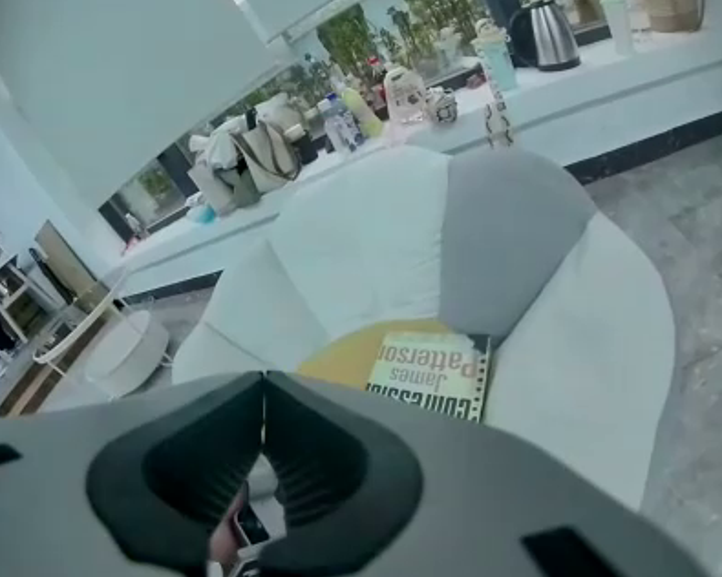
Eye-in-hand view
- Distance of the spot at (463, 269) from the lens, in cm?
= 50.3
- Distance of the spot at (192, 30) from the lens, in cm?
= 60.4
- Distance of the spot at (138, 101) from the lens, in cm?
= 76.0
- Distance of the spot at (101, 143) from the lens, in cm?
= 87.1
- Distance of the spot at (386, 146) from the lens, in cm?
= 77.3
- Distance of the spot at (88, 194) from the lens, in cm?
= 108.3
